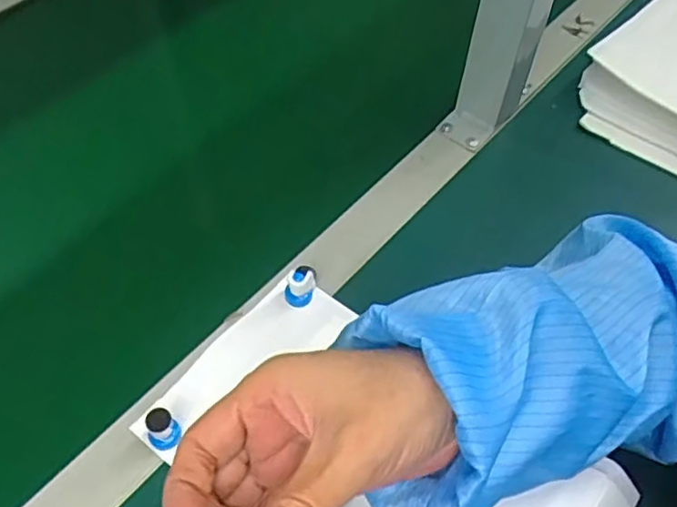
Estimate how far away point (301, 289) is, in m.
0.44
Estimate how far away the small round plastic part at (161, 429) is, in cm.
38.5
